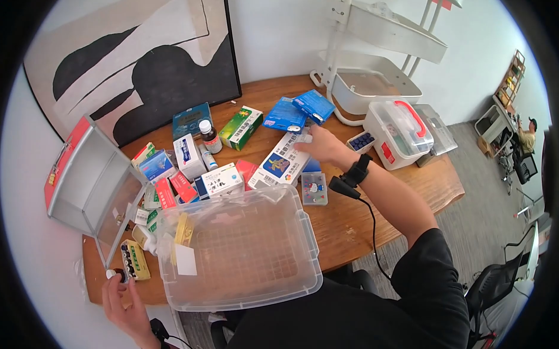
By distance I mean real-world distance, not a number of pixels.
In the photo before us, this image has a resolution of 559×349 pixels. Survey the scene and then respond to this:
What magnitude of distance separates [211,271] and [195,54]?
62.0cm

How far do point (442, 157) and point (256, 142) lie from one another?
0.81m

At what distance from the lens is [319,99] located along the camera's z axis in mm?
549

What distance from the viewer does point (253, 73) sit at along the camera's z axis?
2.158 ft

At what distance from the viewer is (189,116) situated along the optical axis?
0.56 m

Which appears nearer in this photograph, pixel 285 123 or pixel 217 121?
pixel 285 123

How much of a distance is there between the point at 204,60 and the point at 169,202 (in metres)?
0.44

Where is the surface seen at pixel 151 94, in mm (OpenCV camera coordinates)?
(-434, -271, 461)

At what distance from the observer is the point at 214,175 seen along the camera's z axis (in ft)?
1.47

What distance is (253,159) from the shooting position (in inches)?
20.13

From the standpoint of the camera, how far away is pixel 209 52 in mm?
451

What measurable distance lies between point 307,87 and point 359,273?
30.03 inches

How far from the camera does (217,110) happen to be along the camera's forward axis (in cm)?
62.0

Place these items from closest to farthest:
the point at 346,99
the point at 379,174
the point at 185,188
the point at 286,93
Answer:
the point at 379,174
the point at 185,188
the point at 346,99
the point at 286,93

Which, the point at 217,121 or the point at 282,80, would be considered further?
the point at 282,80

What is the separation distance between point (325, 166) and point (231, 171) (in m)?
0.26

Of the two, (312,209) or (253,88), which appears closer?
(312,209)

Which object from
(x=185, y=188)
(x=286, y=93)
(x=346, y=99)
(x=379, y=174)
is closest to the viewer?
(x=379, y=174)

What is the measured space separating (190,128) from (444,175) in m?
0.98

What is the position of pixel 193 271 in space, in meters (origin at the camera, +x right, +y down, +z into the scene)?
(-0.188, 0.212, 0.327)

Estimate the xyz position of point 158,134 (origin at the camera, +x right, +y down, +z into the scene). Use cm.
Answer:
(-46.2, -15.3, 57.8)

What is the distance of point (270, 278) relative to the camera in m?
0.37

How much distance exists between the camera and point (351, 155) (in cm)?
34.4
